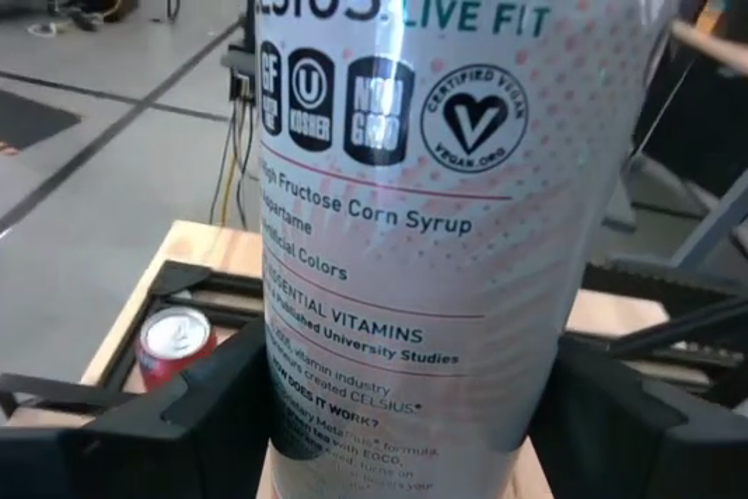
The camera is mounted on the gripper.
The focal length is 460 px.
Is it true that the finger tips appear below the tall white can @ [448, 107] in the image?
Yes.

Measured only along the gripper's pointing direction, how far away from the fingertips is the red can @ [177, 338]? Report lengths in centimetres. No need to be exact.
About 23 centimetres.

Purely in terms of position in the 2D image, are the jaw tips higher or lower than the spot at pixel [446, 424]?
Higher.

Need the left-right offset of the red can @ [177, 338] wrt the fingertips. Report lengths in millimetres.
Left 158 millimetres.

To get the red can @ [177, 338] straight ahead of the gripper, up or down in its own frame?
Down.

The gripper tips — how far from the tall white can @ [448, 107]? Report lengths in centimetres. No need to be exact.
About 7 centimetres.

